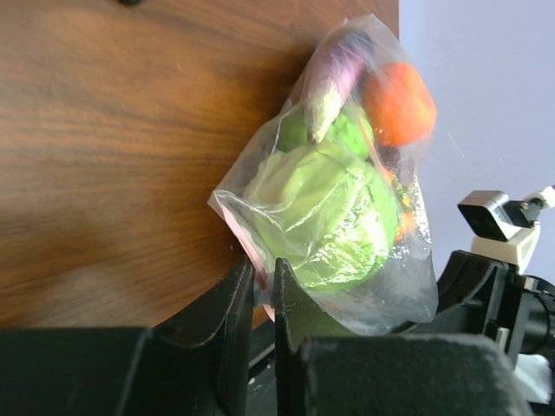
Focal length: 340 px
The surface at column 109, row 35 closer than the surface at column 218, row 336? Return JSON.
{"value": false}

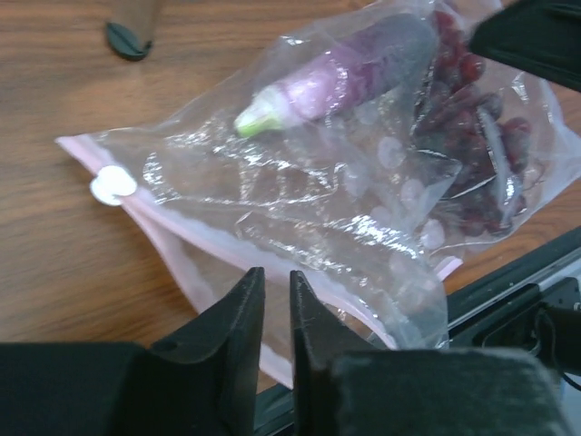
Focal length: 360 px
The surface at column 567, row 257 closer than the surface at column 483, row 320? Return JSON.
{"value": false}

